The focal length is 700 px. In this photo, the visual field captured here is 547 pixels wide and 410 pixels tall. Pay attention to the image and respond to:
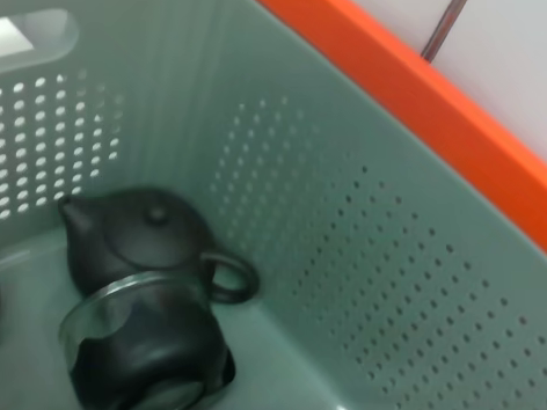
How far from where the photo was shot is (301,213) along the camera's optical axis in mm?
356

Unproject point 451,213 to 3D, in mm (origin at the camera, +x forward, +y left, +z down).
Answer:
(289, -73, 4)

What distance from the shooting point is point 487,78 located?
28.7 centimetres

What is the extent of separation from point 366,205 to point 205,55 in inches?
4.29

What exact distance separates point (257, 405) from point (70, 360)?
0.354 feet

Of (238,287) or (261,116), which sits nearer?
(261,116)

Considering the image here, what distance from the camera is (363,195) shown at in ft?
1.053

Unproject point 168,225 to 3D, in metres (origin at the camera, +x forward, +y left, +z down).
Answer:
(0.369, 0.055, 0.011)

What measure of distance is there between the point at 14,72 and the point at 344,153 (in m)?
0.152

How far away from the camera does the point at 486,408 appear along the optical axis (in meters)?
0.317

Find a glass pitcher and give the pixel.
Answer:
(145, 352)

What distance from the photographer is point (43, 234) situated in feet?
1.297

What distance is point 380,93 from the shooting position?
295mm

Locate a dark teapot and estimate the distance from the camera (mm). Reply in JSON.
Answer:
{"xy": [145, 242], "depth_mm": 359}

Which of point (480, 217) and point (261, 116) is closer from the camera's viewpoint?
point (480, 217)

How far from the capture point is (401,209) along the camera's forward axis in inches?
12.10

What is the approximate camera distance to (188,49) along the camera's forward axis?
346 mm

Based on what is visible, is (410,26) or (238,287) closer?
(410,26)

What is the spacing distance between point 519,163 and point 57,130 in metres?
0.217
